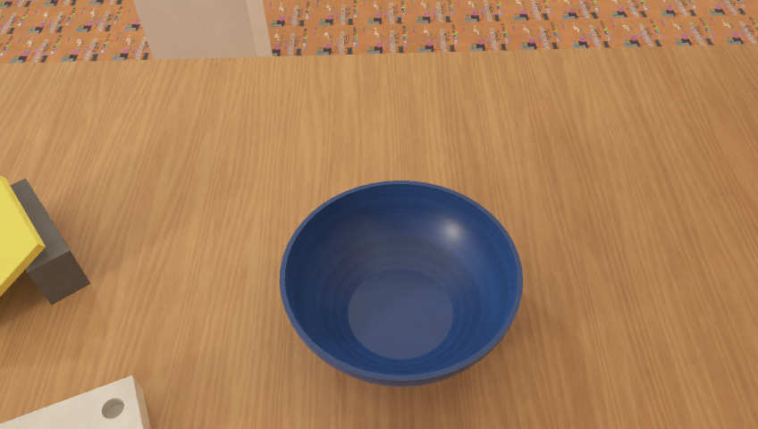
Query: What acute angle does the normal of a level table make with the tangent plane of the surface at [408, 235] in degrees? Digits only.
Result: 44
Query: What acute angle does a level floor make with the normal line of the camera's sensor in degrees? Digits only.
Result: 50
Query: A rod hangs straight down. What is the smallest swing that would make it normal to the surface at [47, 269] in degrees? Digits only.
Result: 90
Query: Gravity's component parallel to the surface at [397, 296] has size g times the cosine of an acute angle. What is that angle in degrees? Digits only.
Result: 90
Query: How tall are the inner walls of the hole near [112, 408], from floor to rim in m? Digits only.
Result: 0.010
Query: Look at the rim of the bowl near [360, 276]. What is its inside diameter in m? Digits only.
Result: 0.160
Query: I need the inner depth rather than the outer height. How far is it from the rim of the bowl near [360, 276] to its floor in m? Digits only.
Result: 0.056
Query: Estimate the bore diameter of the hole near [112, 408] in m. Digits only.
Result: 0.014
